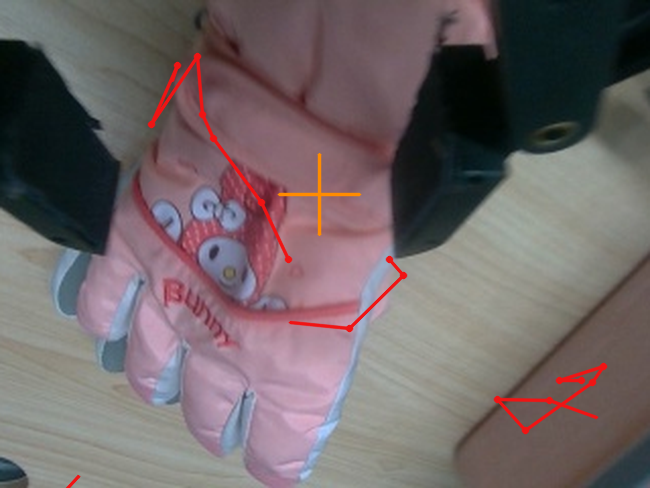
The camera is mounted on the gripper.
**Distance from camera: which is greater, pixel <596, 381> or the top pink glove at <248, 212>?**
Pixel <596, 381>.

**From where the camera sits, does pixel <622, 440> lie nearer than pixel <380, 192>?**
No.

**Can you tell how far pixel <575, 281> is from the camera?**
Roughly 27 centimetres.

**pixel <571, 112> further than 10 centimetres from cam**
No.

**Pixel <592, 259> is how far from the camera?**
Roughly 27 centimetres.

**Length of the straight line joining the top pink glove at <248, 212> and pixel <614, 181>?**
Roughly 21 centimetres.

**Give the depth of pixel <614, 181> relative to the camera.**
Roughly 24 centimetres.

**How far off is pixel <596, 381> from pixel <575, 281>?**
Roughly 6 centimetres.

